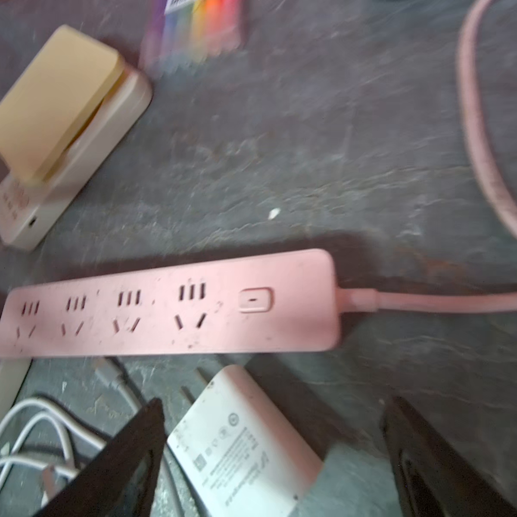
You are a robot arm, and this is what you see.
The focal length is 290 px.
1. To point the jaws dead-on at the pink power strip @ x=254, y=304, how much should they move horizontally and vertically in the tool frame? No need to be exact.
left 1 cm / up 0 cm
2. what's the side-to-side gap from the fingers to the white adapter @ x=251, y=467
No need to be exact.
left 1 cm
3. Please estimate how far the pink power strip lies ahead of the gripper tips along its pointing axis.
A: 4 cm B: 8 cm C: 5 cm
C
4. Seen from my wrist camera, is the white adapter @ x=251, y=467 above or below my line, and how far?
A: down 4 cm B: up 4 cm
A
